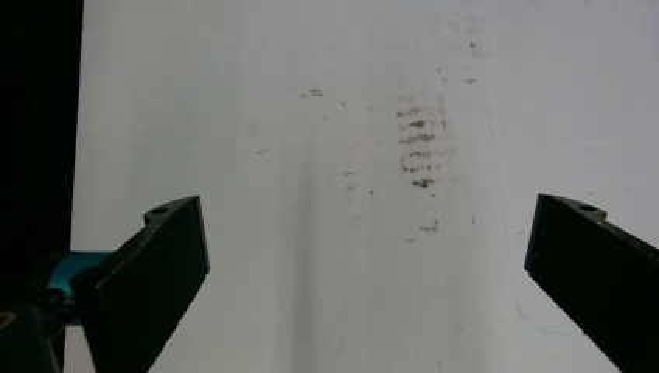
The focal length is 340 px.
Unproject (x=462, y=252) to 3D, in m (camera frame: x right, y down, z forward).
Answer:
(0.098, 0.048, 0.246)

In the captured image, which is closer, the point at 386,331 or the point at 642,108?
the point at 386,331

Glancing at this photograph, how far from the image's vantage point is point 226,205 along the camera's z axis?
23.0 cm

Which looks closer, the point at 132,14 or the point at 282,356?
the point at 282,356

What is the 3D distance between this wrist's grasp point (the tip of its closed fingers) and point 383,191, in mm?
136

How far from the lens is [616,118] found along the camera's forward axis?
0.282 meters

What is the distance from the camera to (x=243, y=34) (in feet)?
0.822

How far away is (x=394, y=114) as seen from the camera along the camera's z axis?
10.07 inches

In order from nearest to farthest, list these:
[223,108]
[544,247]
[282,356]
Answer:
1. [544,247]
2. [282,356]
3. [223,108]

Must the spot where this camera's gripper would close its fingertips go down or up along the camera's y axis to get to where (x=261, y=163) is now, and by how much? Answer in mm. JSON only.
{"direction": "up", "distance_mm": 24}

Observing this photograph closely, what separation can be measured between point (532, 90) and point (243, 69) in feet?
0.760

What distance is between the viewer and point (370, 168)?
0.247 meters

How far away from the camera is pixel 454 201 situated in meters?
0.251

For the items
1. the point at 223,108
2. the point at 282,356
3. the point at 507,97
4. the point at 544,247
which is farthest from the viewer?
the point at 507,97

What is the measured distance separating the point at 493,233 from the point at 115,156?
0.899 ft

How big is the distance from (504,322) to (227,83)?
10.40 inches

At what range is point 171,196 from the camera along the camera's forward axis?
8.91 inches

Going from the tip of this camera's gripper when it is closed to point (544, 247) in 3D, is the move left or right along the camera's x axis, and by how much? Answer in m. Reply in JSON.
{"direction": "right", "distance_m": 0.049}

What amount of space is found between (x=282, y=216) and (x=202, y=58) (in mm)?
129

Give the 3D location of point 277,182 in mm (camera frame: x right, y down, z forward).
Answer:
(-35, -3, 237)

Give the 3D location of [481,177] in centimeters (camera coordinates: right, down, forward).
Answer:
(11.7, -0.7, 25.7)

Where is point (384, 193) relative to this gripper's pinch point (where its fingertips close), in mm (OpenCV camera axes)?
(32, -4, 133)

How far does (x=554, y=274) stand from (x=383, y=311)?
159 mm

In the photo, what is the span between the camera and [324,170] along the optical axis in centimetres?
24.2

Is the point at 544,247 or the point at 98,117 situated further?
the point at 98,117

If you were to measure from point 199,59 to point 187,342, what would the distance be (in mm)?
194

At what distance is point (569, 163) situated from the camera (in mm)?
269
